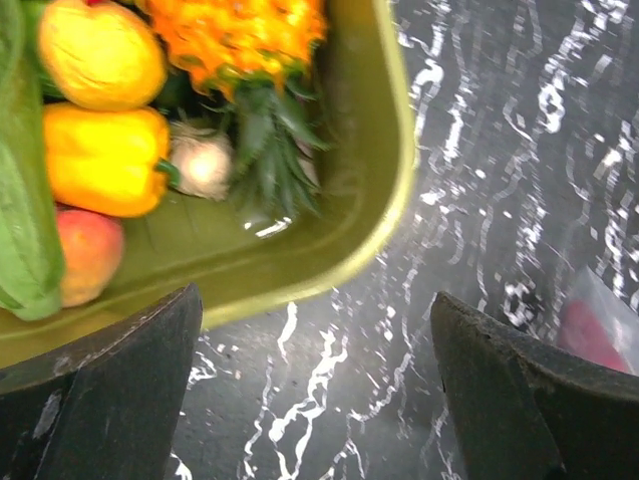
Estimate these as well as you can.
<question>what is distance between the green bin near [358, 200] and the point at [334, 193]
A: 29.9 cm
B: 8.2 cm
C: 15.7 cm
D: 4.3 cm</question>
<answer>D</answer>
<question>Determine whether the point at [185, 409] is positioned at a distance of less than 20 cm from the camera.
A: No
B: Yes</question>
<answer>A</answer>
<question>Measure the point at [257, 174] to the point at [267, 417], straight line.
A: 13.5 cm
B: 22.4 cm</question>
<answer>B</answer>
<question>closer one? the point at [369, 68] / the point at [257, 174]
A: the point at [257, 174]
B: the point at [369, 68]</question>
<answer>B</answer>
